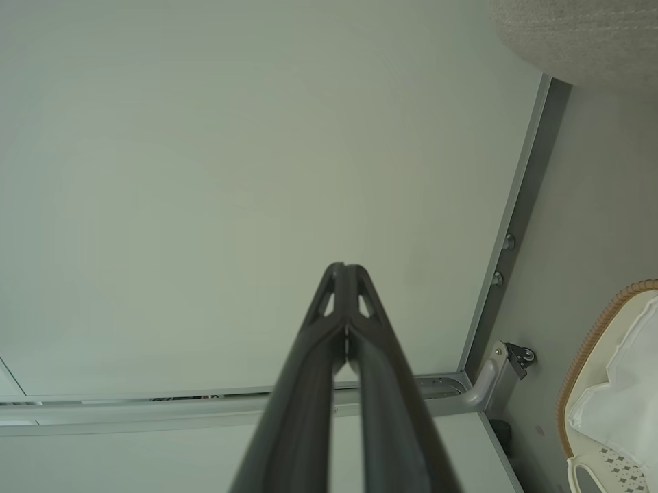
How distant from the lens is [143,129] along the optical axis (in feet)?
1.877

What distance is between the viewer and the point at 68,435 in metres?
0.782

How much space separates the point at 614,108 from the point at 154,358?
3.505ft

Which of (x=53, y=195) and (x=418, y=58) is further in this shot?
(x=53, y=195)

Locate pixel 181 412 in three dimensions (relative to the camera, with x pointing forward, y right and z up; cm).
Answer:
(83.9, -36.9, -41.7)

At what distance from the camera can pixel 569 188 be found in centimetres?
61.1

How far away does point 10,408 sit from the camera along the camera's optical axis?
81.3cm

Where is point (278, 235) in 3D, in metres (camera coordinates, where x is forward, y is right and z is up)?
(0.692, -0.103, 0.023)

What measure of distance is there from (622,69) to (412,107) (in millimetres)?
413

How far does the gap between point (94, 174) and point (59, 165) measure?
59 mm

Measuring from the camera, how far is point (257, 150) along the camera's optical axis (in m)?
0.606

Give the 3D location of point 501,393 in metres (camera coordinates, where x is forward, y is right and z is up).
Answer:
(0.851, 0.446, -0.380)

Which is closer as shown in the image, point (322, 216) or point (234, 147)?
point (234, 147)

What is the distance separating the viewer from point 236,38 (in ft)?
1.708

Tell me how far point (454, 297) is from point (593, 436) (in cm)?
39.8

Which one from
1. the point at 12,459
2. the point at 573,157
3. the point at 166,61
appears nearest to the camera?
the point at 166,61

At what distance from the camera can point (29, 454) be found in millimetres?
741

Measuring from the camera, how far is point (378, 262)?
0.741 metres

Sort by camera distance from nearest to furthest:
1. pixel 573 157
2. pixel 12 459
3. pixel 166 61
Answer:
1. pixel 166 61
2. pixel 573 157
3. pixel 12 459

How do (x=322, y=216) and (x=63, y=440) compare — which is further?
(x=63, y=440)

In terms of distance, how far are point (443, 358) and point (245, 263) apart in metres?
0.588

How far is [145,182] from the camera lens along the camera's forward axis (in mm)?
616

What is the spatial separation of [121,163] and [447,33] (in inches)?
23.59
